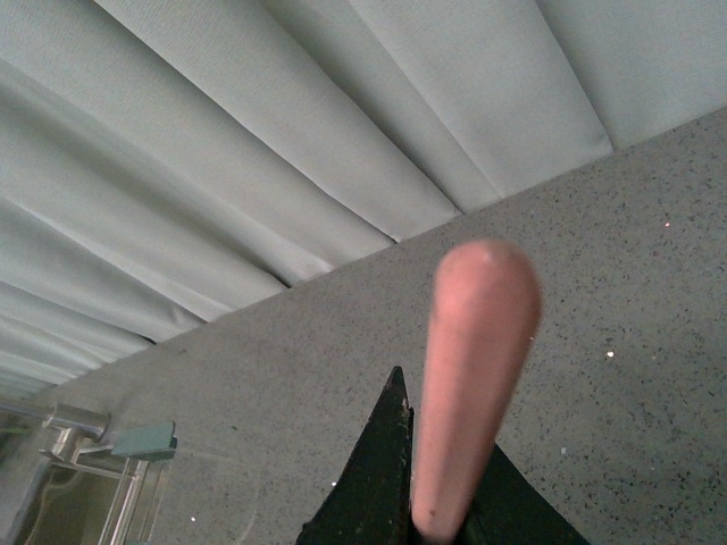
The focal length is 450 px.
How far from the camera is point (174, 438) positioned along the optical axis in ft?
2.001

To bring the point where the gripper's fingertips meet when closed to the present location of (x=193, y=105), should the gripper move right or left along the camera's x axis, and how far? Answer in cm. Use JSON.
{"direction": "left", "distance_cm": 14.2}

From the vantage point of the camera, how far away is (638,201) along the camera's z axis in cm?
32.4

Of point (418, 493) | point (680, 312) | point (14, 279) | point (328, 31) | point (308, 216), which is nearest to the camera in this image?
point (418, 493)

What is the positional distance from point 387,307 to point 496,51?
9.56 inches

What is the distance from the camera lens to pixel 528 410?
1.009ft

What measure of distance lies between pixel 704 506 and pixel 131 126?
1.502 ft

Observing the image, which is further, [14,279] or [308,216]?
[14,279]

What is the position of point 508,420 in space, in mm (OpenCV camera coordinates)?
(101, 100, 314)

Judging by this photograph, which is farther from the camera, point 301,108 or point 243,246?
point 243,246

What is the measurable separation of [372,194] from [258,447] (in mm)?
291

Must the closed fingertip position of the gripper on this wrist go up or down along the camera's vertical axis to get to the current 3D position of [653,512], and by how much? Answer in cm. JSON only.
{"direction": "down", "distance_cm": 10.2}

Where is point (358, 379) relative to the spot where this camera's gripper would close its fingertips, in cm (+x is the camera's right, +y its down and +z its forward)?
(-1.3, 7.4, 32.8)

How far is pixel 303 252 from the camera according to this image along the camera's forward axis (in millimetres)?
523

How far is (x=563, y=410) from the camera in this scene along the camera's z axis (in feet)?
0.959

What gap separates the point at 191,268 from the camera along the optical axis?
565 millimetres

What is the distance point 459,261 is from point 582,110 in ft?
1.157

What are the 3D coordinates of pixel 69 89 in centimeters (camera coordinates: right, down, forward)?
(-22.4, -14.4, 34.0)

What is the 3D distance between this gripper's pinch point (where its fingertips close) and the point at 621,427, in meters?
0.230

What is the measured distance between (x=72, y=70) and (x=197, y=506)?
44.8 cm

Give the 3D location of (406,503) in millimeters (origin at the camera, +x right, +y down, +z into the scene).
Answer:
(6, 34, 67)

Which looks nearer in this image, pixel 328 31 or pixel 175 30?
pixel 175 30

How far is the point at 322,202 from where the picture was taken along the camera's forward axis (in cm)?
43.8

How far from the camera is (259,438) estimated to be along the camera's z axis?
1.596 feet

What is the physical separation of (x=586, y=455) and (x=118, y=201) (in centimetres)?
49.2

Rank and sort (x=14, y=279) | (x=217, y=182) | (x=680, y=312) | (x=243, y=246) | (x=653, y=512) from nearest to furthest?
1. (x=653, y=512)
2. (x=680, y=312)
3. (x=217, y=182)
4. (x=243, y=246)
5. (x=14, y=279)

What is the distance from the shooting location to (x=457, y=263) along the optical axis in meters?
0.045
